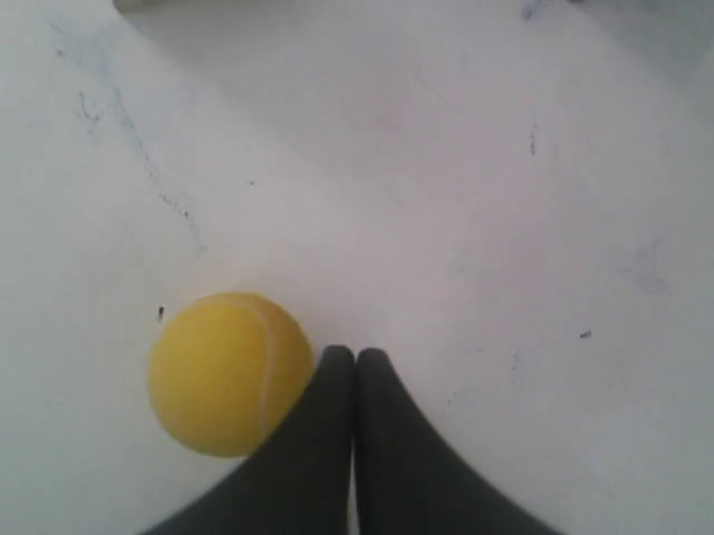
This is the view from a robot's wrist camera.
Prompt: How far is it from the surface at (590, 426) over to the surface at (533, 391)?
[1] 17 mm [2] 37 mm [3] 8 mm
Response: [2]

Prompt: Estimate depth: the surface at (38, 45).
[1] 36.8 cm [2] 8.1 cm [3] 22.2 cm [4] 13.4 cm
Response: [3]

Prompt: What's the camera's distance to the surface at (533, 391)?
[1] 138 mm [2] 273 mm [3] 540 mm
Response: [2]

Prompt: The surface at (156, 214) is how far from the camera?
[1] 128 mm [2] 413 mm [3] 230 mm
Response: [3]

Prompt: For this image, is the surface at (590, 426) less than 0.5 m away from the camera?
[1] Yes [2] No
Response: [1]

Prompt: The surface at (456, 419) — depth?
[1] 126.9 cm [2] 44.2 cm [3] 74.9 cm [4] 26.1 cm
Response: [4]

